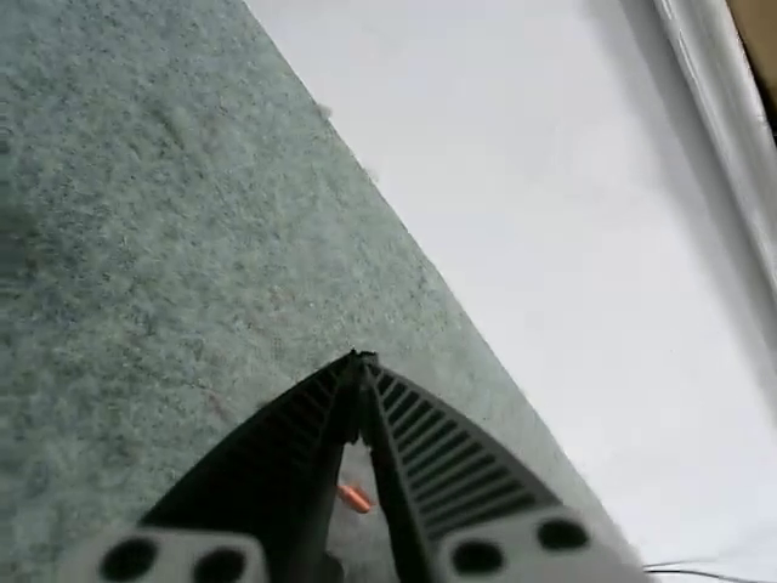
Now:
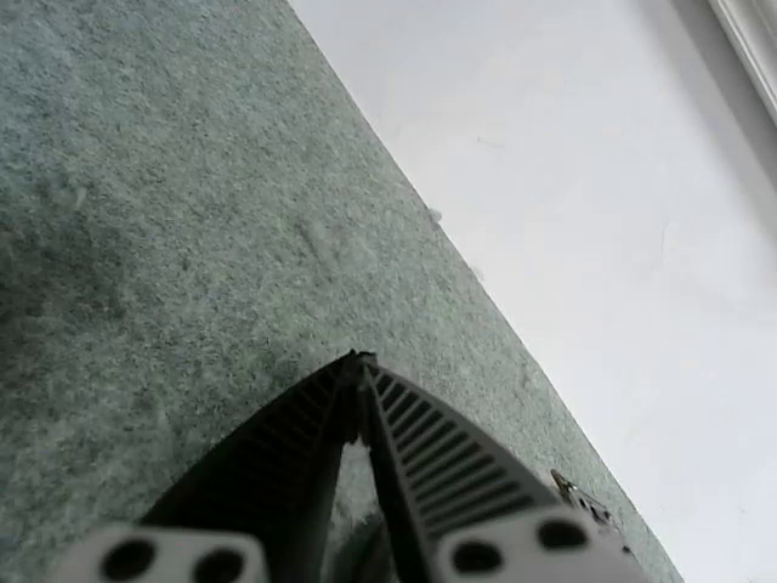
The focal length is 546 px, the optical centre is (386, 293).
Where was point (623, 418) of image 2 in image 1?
[514, 314]
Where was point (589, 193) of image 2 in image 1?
[482, 86]
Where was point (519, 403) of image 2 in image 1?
[415, 304]
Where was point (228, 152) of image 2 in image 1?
[61, 18]
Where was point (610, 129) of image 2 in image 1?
[501, 14]
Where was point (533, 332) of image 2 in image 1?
[430, 235]
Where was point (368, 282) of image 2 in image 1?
[247, 179]
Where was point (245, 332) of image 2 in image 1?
[94, 229]
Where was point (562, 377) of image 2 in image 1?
[458, 278]
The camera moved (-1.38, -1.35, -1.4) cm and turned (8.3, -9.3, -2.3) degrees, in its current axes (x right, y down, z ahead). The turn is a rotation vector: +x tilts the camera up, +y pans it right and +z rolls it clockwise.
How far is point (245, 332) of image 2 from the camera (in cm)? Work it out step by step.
Match in image 1: (94, 229)
Lens distortion: small
With the camera's turn undone = (94, 229) rotated by (-8.3, 9.3, 2.3) degrees = (202, 301)
Parallax in x = 202 - 245 = -43 px
Pixels from centre = 202 - 386 = -184 px
Depth = (focal length * move right - pixels from centre * move ahead) / parallax = (546 * (-1.38) - (-184) * (-1.4)) / (-43) = (-753.48 - 257.6) / (-43) = -1011.08 / (-43) = 23.5 cm
